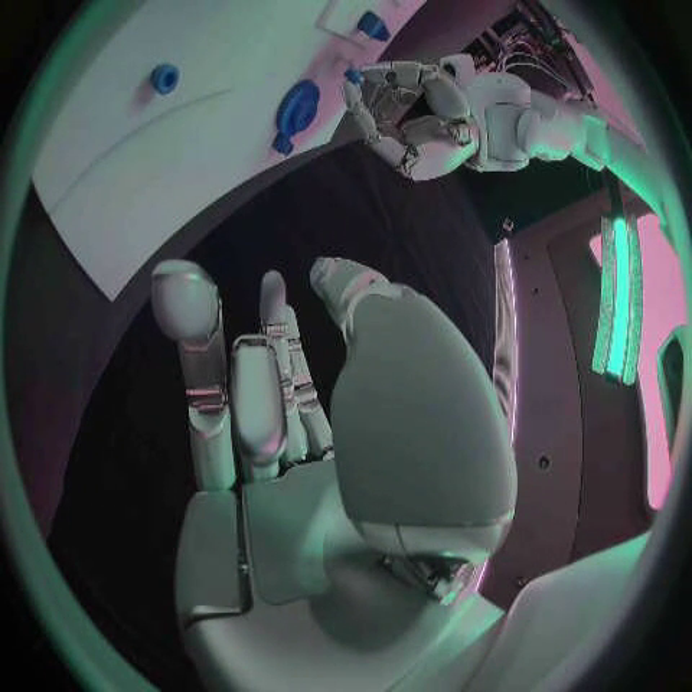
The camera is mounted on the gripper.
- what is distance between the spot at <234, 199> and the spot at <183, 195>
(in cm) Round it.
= 11
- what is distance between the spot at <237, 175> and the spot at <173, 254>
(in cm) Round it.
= 10
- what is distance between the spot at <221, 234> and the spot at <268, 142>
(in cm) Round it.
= 11
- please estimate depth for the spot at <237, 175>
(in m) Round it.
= 0.17
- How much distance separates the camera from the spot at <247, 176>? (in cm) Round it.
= 19
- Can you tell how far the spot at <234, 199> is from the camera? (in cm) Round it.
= 22
